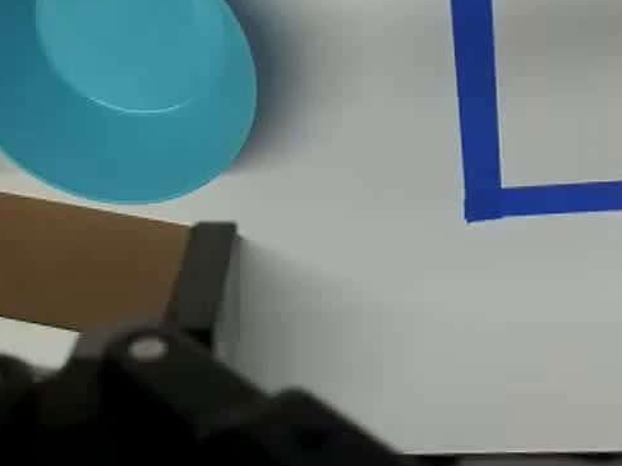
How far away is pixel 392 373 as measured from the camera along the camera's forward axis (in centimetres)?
72.0

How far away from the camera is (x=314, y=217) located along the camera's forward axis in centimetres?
63.8

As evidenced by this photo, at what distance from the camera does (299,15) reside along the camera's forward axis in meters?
0.546

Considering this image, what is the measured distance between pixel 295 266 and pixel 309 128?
116 millimetres

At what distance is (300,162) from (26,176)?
187 mm

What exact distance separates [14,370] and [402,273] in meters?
0.558

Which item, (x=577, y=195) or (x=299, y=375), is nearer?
(x=577, y=195)

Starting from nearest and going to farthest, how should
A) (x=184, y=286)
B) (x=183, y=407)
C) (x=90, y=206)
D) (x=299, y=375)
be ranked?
1. (x=183, y=407)
2. (x=184, y=286)
3. (x=90, y=206)
4. (x=299, y=375)

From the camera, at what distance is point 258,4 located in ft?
1.787

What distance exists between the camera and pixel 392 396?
735mm

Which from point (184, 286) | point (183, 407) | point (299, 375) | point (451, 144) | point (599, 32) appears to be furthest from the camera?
point (299, 375)

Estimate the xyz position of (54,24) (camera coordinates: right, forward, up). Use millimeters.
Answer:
(-154, 553, 125)

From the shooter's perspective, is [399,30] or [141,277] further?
[141,277]

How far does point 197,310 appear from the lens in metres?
0.127

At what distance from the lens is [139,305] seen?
1.865 ft

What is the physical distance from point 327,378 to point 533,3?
0.337 m

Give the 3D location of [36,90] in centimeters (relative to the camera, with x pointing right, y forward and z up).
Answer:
(-16.8, 56.7, 8.8)

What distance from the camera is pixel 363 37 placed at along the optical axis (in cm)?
55.0

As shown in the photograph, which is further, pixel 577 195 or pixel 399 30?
pixel 577 195

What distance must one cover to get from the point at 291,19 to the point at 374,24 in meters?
0.049

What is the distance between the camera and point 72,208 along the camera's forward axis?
0.635m

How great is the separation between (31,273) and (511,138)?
1.012 ft

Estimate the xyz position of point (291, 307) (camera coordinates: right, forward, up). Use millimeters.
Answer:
(-14, 691, -53)
